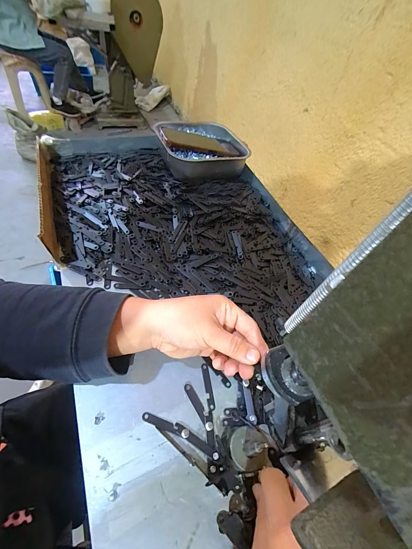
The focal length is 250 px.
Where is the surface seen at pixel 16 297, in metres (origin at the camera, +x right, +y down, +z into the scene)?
(-0.195, 0.024, 0.257)

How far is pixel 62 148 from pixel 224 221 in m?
0.372

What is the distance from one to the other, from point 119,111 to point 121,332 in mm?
2571

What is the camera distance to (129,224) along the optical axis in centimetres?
42.2

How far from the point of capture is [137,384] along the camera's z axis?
11.28 inches

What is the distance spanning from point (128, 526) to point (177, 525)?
0.136ft

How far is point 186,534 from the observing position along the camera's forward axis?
218mm

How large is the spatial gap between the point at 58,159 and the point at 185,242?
0.335m

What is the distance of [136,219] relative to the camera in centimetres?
42.7

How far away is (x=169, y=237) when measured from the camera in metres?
0.419

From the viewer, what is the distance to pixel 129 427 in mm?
260

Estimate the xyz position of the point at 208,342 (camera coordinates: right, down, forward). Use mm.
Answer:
(2, 65, 238)

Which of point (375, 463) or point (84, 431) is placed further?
point (84, 431)

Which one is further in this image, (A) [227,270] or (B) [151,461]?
(A) [227,270]

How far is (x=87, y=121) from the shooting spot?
2149 millimetres

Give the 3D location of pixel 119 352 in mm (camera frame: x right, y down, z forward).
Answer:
(-95, 85, 272)

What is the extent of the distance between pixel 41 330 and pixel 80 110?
2460mm

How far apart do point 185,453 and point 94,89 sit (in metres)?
2.822

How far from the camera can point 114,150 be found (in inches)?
21.30

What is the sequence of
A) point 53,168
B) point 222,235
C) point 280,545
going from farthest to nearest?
point 53,168 → point 222,235 → point 280,545

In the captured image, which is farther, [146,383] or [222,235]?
[222,235]

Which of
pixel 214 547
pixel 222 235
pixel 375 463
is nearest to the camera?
pixel 375 463

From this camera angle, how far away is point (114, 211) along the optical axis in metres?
0.427
